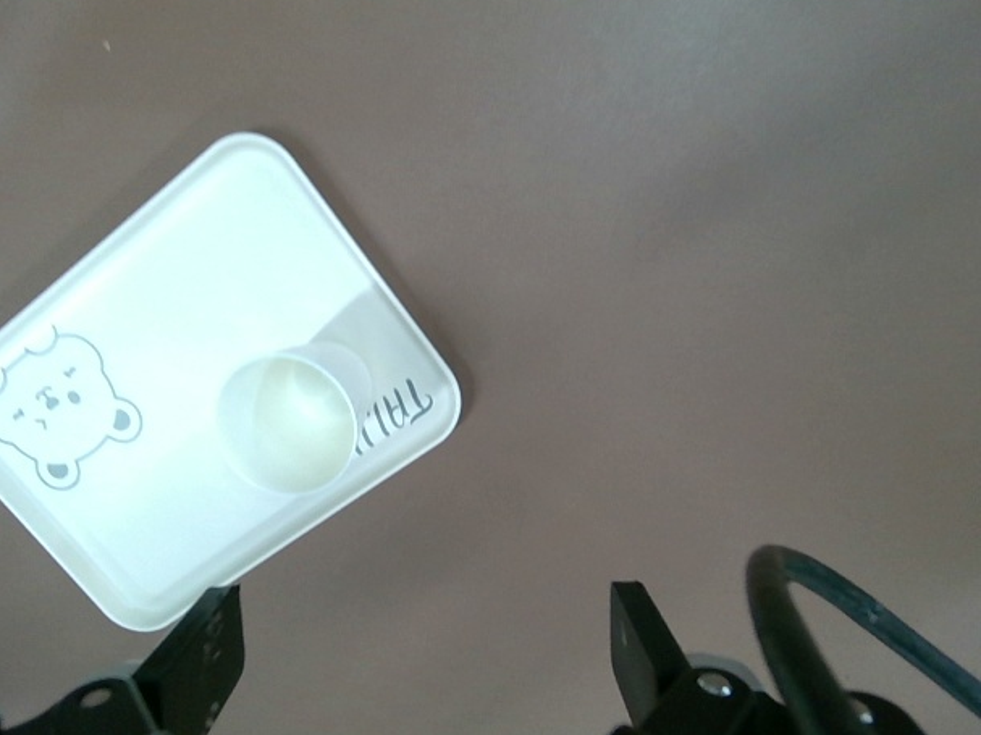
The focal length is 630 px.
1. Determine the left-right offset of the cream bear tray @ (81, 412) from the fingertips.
9.7 inches left
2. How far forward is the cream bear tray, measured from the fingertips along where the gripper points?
10.2 inches
